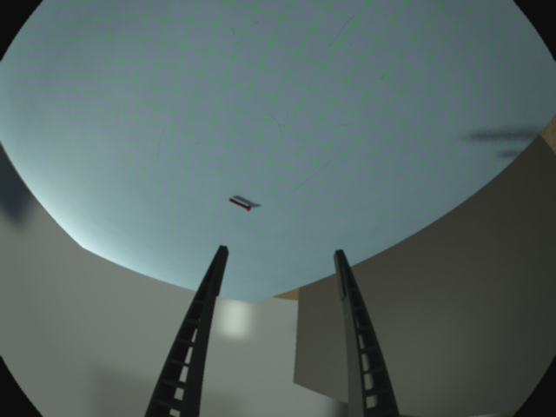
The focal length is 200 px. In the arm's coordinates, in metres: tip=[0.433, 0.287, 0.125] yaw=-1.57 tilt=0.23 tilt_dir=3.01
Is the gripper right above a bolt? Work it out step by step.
Bolt: at (241, 204)
Spot straight below the gripper: (287, 159)
Gap right in the picture: about -0.048 m
Gap up in the picture: about -0.062 m
Picture right, in the arm's axes = (cos(yaw), sin(yaw)) = (cos(-1.57), sin(-1.57)) = (0.001, -1.000)
Picture up, in the arm's axes = (-sin(yaw), cos(yaw)) = (1.000, 0.001)
Move = gap right * picture right + gap up * picture up = -0.048 * (0.001, -1.000) + (-0.062) * (1.000, 0.001) = (-0.062, 0.048) m
Goal = tip + move = (0.433, 0.287) + (-0.062, 0.048) = (0.371, 0.335) m
Length of the move = sqrt((-0.062)^2 + 0.048^2) = 0.078 m
Lined up (within 0.02 m)? 0.078 >= 0.02, so no
